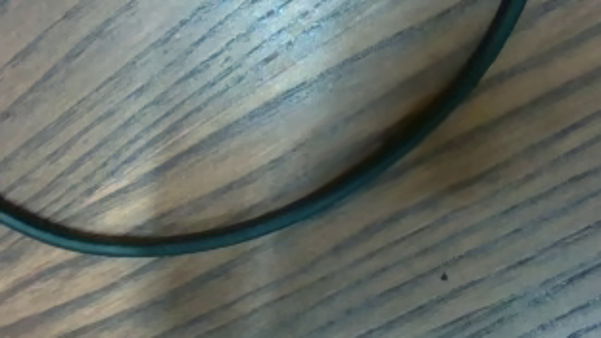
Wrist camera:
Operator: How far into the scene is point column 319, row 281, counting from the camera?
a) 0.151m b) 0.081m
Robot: a)
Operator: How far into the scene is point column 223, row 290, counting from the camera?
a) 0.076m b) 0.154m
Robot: b)
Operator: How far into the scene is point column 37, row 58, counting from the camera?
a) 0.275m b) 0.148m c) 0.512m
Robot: b)
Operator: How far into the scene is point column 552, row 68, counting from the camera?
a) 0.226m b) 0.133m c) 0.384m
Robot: b)
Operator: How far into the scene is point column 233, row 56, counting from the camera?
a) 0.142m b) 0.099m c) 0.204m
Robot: a)
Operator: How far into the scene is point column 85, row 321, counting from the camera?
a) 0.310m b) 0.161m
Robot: b)
